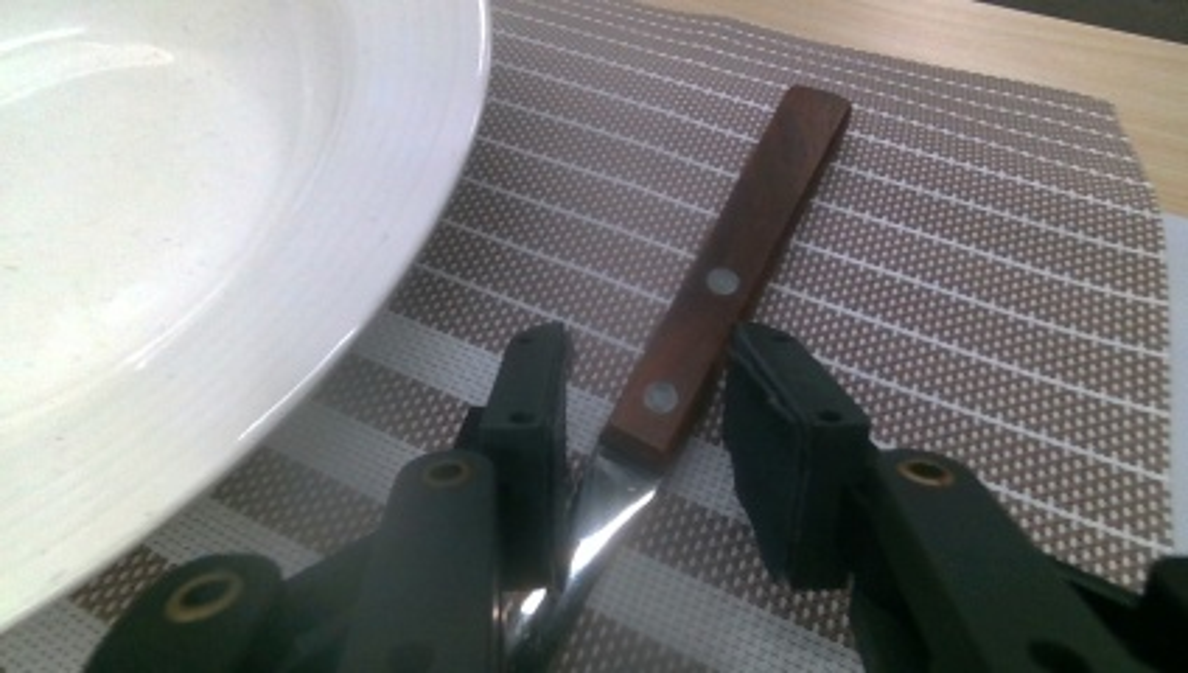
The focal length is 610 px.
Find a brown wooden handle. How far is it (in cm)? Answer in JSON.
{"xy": [673, 371], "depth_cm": 10.5}
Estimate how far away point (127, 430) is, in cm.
8.0
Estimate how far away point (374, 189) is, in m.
0.096
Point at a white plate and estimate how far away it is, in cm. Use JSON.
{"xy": [236, 133], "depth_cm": 13.8}
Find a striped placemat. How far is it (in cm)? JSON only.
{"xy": [968, 287], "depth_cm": 12.2}
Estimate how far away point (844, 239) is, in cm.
12.9
